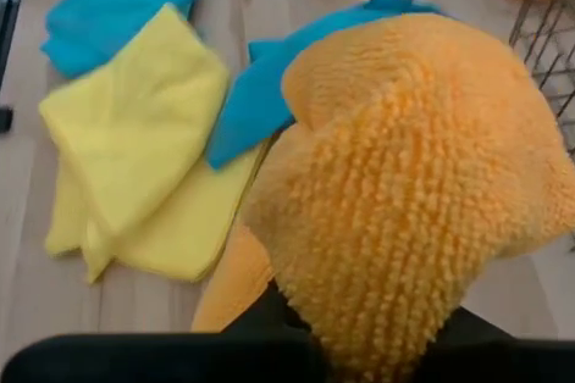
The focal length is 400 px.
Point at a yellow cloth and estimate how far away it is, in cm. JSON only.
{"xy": [421, 186], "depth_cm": 6.5}
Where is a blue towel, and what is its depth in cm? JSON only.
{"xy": [256, 114], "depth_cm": 29.6}
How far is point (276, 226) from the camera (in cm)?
7.1
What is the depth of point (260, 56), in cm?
30.2
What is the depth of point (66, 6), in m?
0.364
